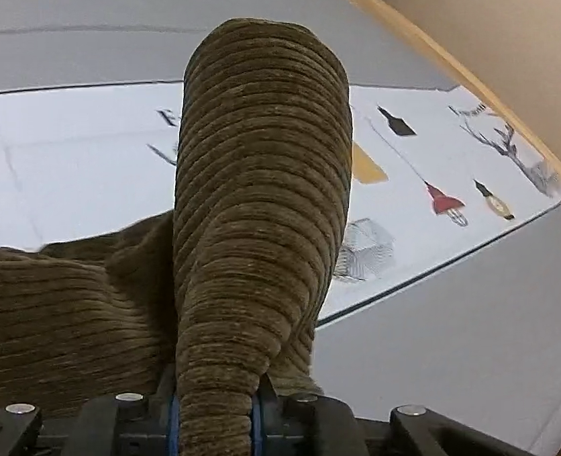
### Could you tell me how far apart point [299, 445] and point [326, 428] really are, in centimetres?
~1.1 cm

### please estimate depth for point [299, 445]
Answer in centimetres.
~9.7 cm

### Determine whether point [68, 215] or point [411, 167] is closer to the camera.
Point [68, 215]

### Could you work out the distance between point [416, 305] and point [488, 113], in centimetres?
~66.4 cm

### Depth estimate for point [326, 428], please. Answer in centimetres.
~9.1 cm

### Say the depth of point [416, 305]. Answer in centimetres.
~42.4 cm

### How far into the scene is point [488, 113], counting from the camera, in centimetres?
~93.3 cm

